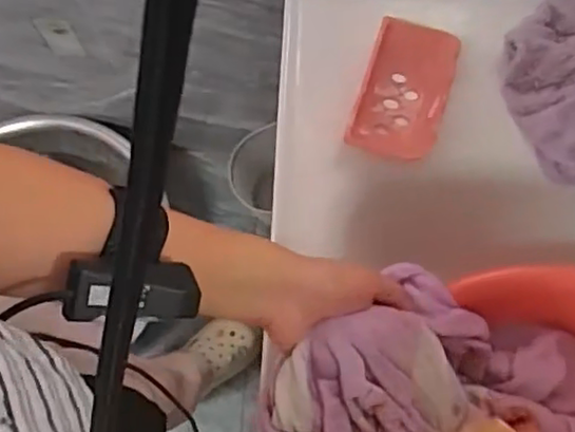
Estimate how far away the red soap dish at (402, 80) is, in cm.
60.5
